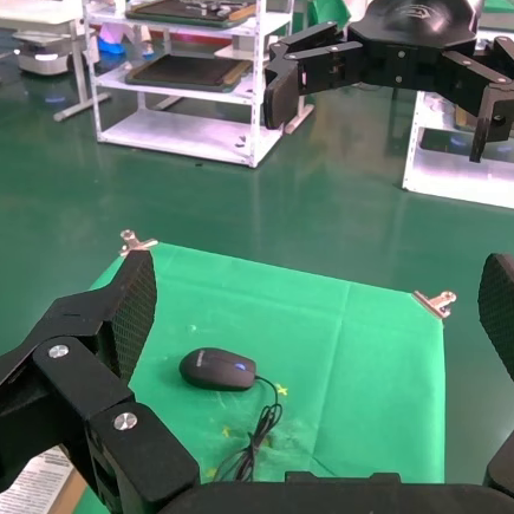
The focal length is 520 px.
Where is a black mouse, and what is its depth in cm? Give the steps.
Location: (216, 369)
Endpoints: (181, 363), (256, 376)
Apparent size = sqrt((256 - 181)^2 + (376 - 363)^2) = 76 px
Physical size ≈ 9.3 cm
Depth = focal length * physical size / apparent size = 520 * 9.3 / 76 = 63.6 cm
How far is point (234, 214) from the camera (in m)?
2.118
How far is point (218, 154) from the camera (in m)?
2.535
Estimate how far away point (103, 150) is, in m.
2.525
